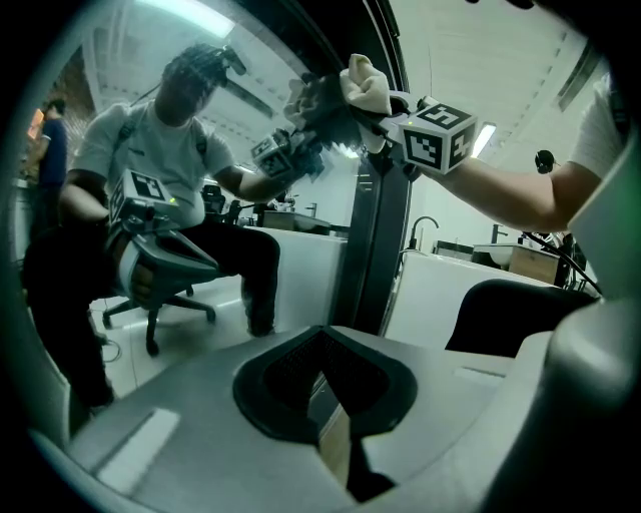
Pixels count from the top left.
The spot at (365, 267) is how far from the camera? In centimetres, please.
roughly 62.7 centimetres
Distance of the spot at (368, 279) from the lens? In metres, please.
roughly 0.631 metres
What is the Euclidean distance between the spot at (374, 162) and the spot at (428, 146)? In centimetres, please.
roughly 40.1 centimetres
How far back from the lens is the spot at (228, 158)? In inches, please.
roughly 16.7 inches
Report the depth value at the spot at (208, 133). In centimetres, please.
roughly 34.3 centimetres
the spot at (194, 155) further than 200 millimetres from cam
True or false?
true
